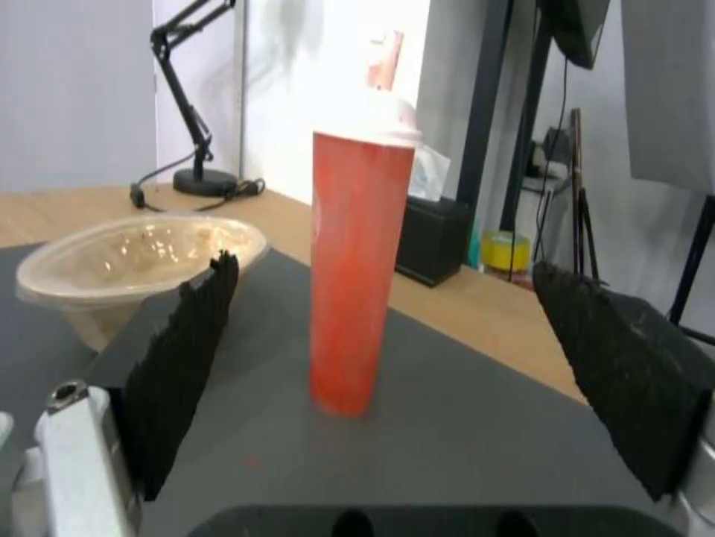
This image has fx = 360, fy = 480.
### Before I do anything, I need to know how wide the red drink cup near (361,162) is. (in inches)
2.5in

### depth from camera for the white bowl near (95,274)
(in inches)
13.4in

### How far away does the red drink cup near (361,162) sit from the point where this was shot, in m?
0.238m

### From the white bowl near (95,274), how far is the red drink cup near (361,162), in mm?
279mm

